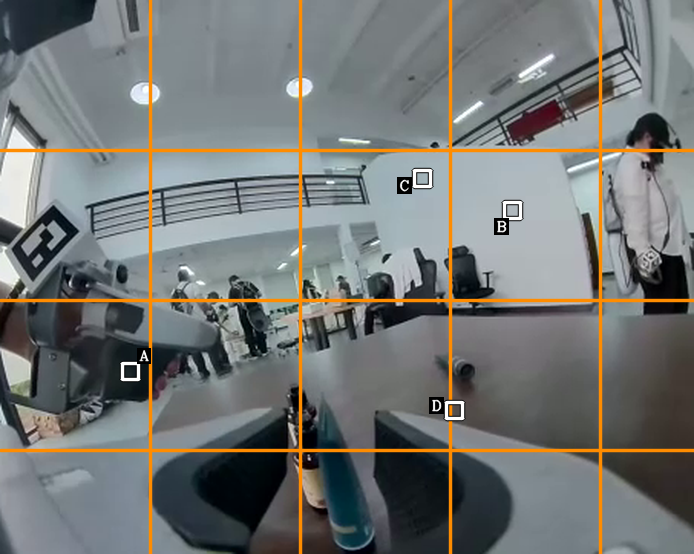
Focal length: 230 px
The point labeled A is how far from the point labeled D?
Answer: Roughly 0.32 m.
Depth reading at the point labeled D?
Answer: Roughly 0.23 m from the viewpoint.
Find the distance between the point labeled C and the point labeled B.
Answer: The distance is about 1.69 m.
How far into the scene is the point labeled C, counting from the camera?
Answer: Around 3.94 m.
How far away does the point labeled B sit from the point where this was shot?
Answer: 2.80 m from the camera.
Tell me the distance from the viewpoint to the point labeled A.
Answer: Around 0.12 m.
